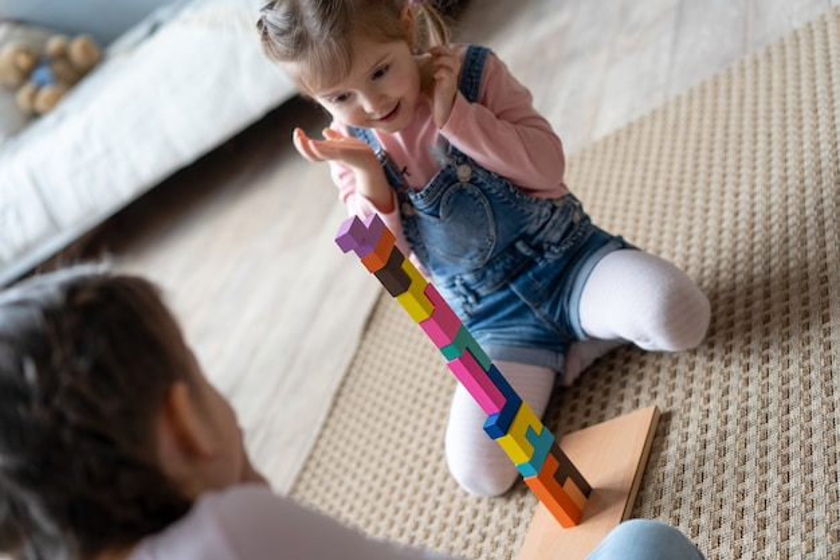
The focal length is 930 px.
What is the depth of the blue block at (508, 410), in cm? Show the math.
Edge pixels: (497, 368), (492, 439)
Real span ≈ 6.9 cm
Span in pixels = √((497 − 492)² + (439 − 368)²) = 71 px
Distance = focal length × real span / span in pixels = 930 × 6.9 / 71 = 90.4 cm
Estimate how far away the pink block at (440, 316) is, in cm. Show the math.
Edge pixels: (425, 289), (457, 331)
Real span ≈ 5.0 cm
Span in pixels = √((457 − 425)² + (331 − 289)²) = 53 px
Distance = focal length × real span / span in pixels = 930 × 5.0 / 53 = 87.7 cm
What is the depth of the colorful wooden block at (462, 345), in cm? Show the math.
Edge pixels: (455, 335), (487, 371)
Real span ≈ 4.6 cm
Span in pixels = √((487 − 455)² + (371 − 335)²) = 48 px
Distance = focal length × real span / span in pixels = 930 × 4.6 / 48 = 89.1 cm
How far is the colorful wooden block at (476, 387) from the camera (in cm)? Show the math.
Edge pixels: (456, 357), (499, 411)
Real span ≈ 6.6 cm
Span in pixels = √((499 − 456)² + (411 − 357)²) = 69 px
Distance = focal length × real span / span in pixels = 930 × 6.6 / 69 = 89.0 cm
